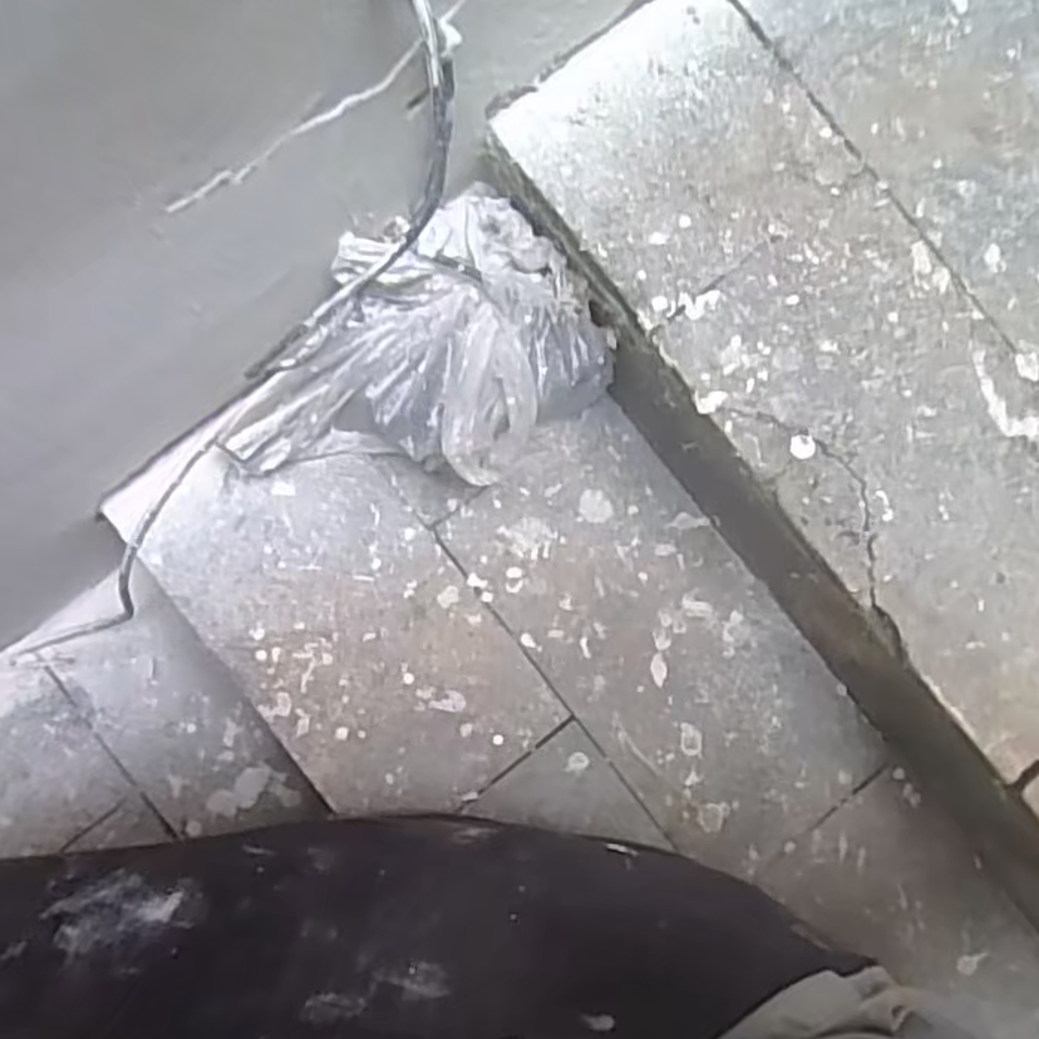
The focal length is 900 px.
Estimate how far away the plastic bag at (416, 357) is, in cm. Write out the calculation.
Edge pixels: (247, 474), (516, 209)
Physical size ≈ 22.2 cm
Size in the image = sqrt((516 - 247)^2 + (474 - 209)^2) = 378 px
Distance = focal length * physical size / size in the image = 900 * 22.2 / 378 = 52.9 cm
